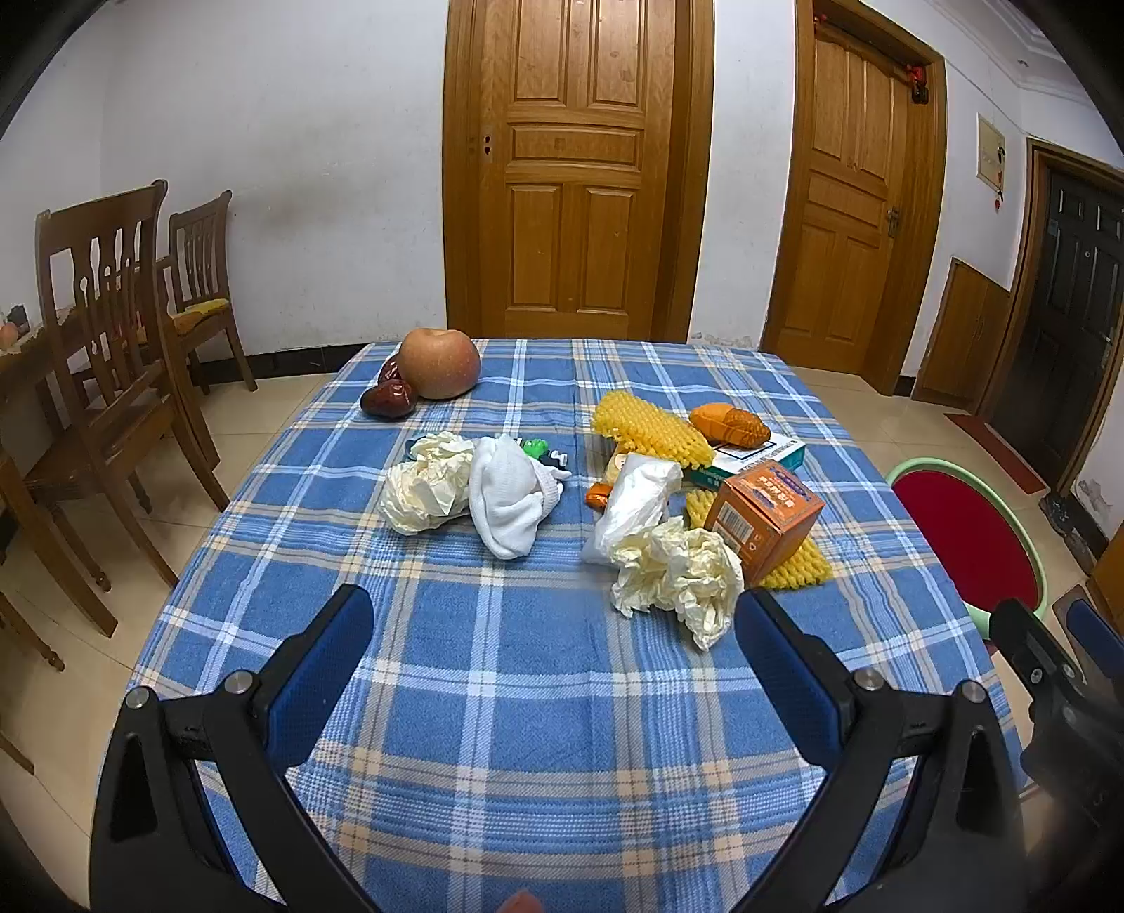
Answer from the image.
To bring the camera into contact with one of the white plastic wrapper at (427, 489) or the apple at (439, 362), which needs more travel? -> The apple.
Suppose two copies of the dark fruit at (388, 401) slid sideways at the same speed in opposite directions. Which way, right or left, is the one that exits the photo first going? -> Left.
Would the white plastic wrapper lead if the white plastic wrapper and the dark fruit at (388, 401) got reeled in toward the camera together? -> Yes.
